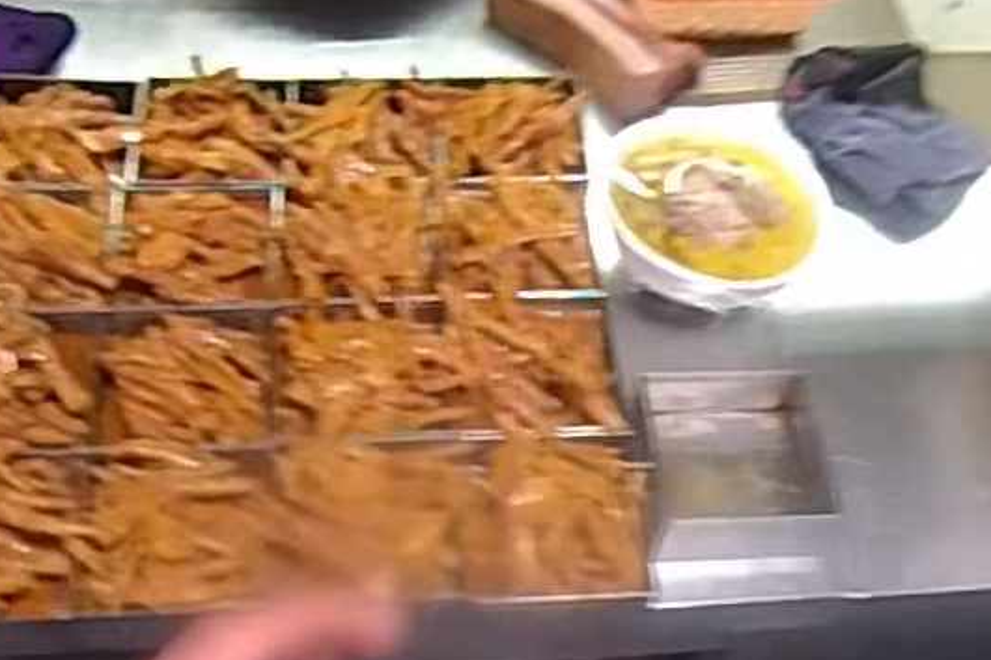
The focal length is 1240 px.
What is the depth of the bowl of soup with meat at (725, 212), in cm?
94.1
